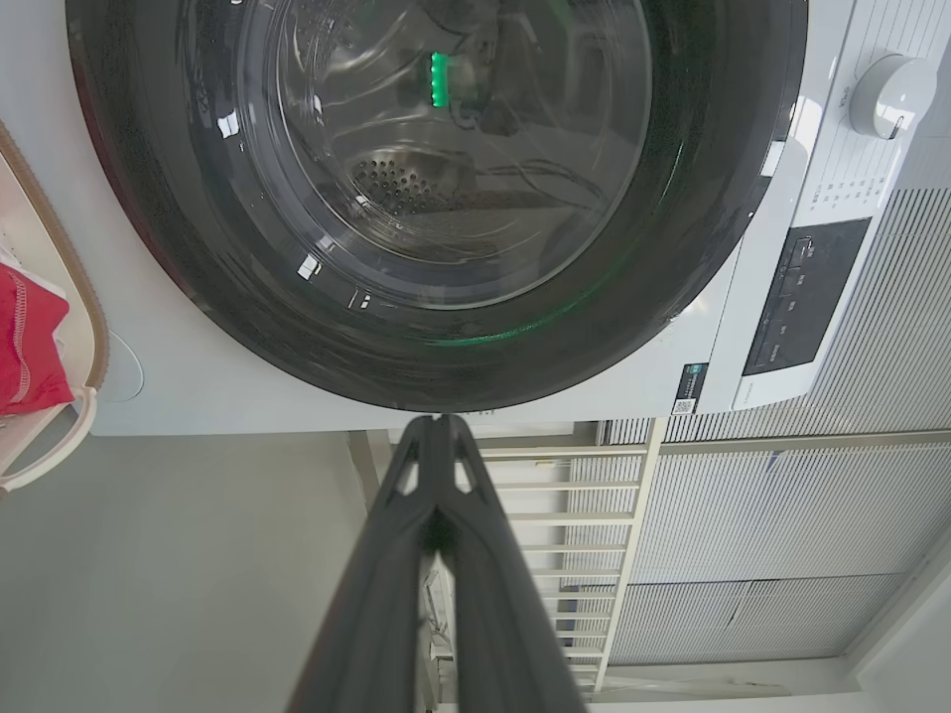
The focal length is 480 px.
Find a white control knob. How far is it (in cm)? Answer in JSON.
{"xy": [893, 93], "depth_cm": 31.7}
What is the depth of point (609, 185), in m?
0.359
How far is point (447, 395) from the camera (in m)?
0.424
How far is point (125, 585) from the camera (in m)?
0.571
